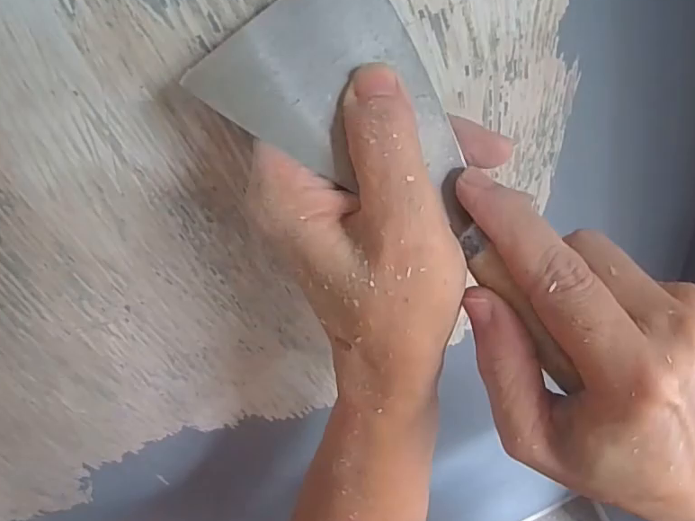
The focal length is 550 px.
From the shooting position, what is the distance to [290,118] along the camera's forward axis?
0.166 m

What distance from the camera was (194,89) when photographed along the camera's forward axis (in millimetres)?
163

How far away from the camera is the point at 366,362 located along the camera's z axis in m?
0.180

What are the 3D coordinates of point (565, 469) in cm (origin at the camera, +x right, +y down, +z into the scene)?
(6.9, 6.8, 15.9)

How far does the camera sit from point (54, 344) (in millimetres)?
261

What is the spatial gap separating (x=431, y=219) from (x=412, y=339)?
0.039 metres

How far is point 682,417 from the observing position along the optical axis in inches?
5.67

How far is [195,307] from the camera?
0.272m

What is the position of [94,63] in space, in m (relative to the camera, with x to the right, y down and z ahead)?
(-0.088, -0.067, 0.168)

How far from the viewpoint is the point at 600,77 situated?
244 millimetres

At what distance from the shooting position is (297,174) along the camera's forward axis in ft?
0.529

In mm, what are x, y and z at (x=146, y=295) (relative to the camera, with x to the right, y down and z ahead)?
(-97, 18, 256)

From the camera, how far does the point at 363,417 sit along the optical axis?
200mm
